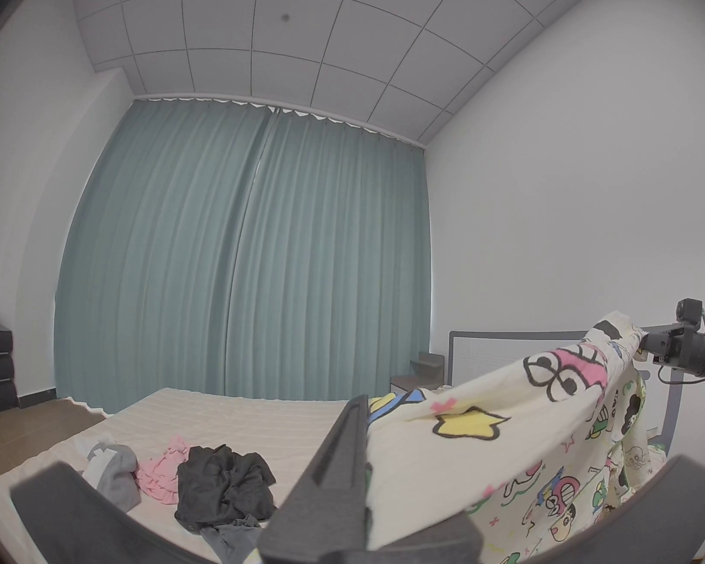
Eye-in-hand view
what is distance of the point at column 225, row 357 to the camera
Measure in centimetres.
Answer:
Roughly 141.1 cm.
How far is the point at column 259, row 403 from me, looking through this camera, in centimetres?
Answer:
Roughly 111.8 cm.
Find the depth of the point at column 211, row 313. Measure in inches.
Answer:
Roughly 56.8 in.
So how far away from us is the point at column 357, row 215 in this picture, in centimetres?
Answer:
Roughly 191.7 cm.
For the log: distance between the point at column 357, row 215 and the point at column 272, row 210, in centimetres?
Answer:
Roughly 70.8 cm.
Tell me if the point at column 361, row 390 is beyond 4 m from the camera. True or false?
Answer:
False.
